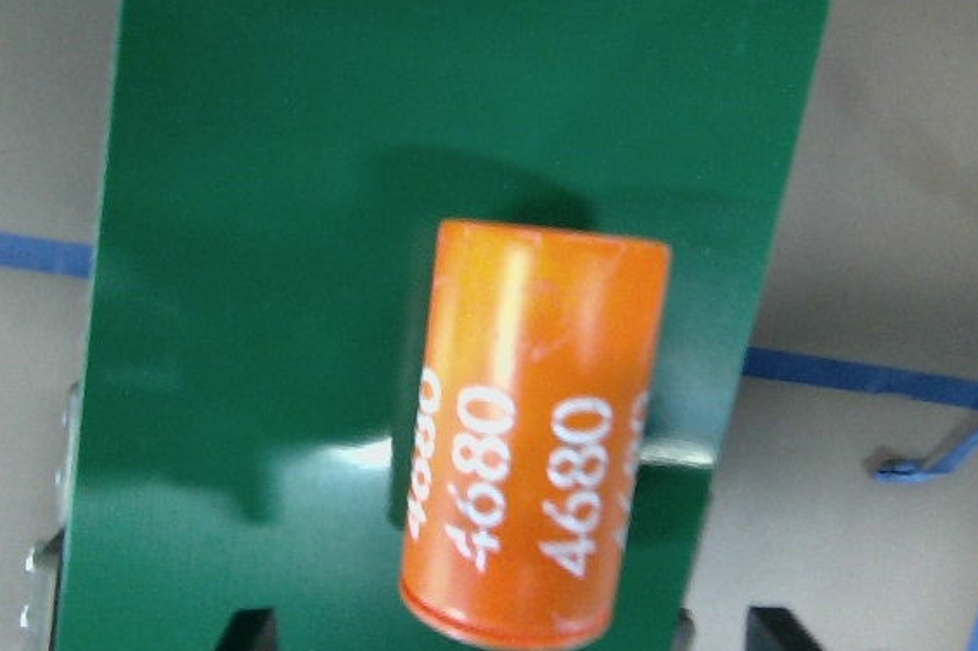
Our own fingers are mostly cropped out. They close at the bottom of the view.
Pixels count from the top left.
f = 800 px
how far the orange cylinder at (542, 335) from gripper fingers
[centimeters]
The fingertips are 6.0 cm from the orange cylinder at (542, 335).

